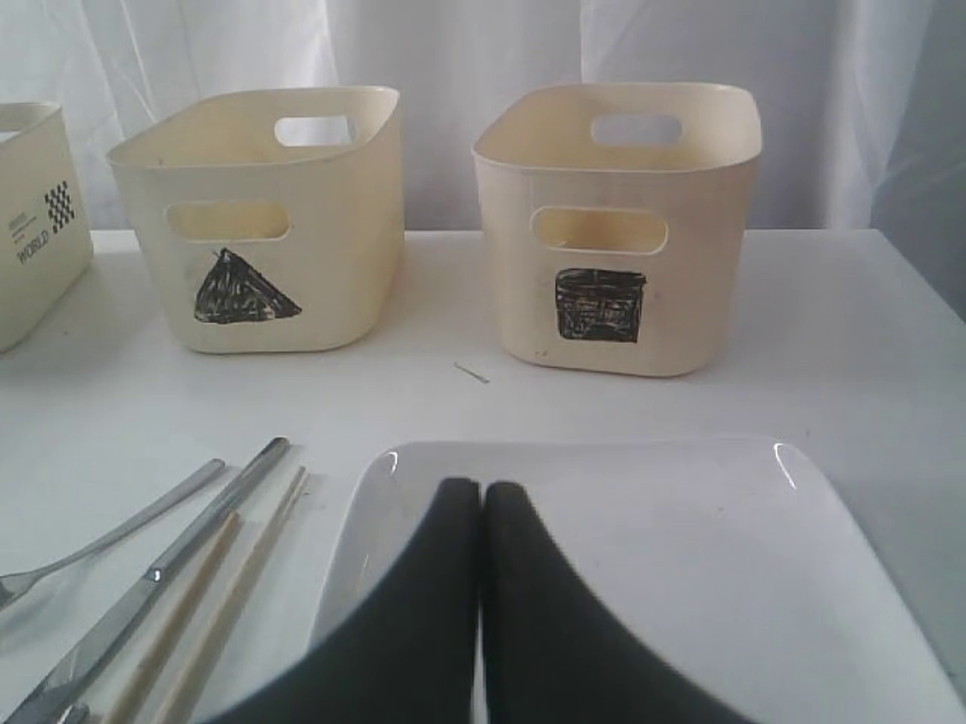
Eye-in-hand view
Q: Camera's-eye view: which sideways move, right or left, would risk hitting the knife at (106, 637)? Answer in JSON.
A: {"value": "left"}
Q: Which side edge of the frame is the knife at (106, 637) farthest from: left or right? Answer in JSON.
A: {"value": "right"}
